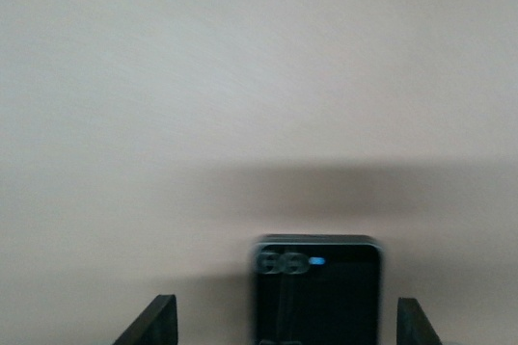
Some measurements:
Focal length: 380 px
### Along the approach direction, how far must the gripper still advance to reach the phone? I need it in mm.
30

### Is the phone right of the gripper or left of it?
right

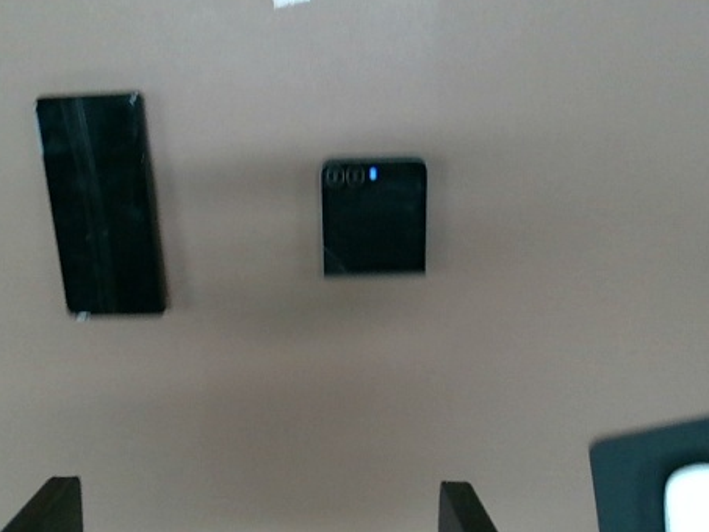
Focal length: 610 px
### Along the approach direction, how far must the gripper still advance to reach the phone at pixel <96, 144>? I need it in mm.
248

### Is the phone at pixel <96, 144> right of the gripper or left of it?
left

